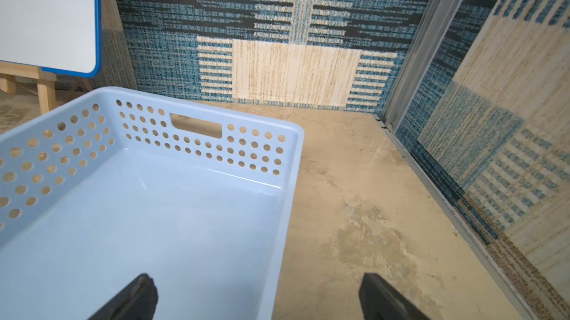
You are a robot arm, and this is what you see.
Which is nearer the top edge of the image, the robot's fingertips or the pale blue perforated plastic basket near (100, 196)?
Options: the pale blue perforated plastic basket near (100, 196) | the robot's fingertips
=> the pale blue perforated plastic basket near (100, 196)
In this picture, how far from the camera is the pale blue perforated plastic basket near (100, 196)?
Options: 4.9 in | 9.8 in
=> 9.8 in
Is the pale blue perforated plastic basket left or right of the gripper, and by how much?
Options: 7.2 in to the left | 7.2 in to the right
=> 7.2 in to the left
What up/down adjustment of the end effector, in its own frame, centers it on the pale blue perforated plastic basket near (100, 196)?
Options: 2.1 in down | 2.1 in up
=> 2.1 in down
